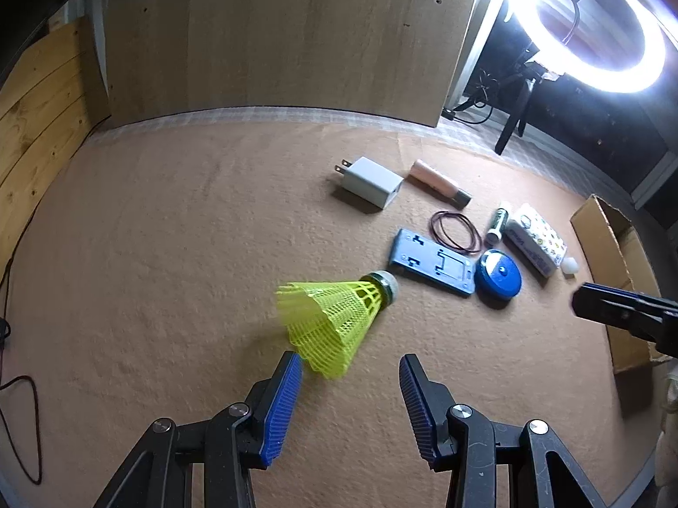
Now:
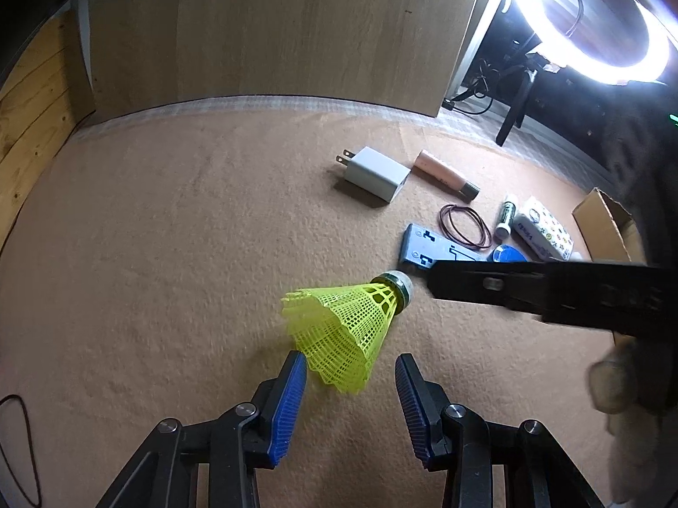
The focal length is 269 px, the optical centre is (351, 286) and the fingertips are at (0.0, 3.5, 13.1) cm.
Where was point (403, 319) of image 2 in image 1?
[389, 315]
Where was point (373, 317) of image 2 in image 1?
[355, 309]
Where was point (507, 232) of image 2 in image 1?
[498, 237]
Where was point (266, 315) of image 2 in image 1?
[263, 308]
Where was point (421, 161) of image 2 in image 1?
[415, 170]
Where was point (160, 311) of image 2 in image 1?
[168, 301]
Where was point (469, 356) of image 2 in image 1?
[453, 353]
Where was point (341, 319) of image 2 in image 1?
[325, 308]
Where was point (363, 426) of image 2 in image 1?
[347, 412]
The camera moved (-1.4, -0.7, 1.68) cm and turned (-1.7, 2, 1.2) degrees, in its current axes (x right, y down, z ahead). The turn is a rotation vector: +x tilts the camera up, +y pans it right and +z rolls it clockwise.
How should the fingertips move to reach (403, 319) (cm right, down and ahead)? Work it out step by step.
Match in image 1: (389, 315)
Lens distortion: small
With the camera's turn undone = (389, 315) rotated by (1.7, -2, -1.2) degrees = (380, 306)
Shift in x = 380 - 403 = -23 px
Pixels from centre = 380 - 351 = 29 px
Depth = (focal length × move right - pixels from centre × move ahead) / shift = (269 × (-1.4) - 29 × 1.68) / (-23) = (-376.6 - 48.72) / (-23) = -425.32 / (-23) = 18.5 cm
Right of the camera = (x - centre x) × depth / focal length = (403 - 351) × 18.5 / 269 = 3.6 cm
Down from the camera = (y - centre y) × depth / focal length = (319 - 286) × 18.5 / 269 = 2.3 cm
Offset = (right, down, depth) - fingertips = (3.6, 2.3, 18.5) - (0.0, 3.5, 13.1) = (3.6, -1.2, 5.4) cm
Would the fingertips close on that exact spot? no
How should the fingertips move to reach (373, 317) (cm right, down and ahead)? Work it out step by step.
Match in image 1: (355, 309)
Lens distortion: small
With the camera's turn undone = (355, 309) rotated by (1.7, -2, -1.2) degrees = (346, 301)
Shift in x = 346 - 373 = -27 px
Pixels from centre = 346 - 351 = -5 px
Depth = (focal length × move right - pixels from centre × move ahead) / shift = (269 × (-1.4) - (-5) × 1.68) / (-27) = (-376.6 - (-8.4)) / (-27) = -368.2 / (-27) = 13.6 cm
Right of the camera = (x - centre x) × depth / focal length = (373 - 351) × 13.6 / 269 = 1.1 cm
Down from the camera = (y - centre y) × depth / focal length = (317 - 286) × 13.6 / 269 = 1.6 cm
Offset = (right, down, depth) - fingertips = (1.1, 1.6, 13.6) - (0.0, 3.5, 13.1) = (1.1, -1.9, 0.5) cm
Would the fingertips close on that exact spot? maybe
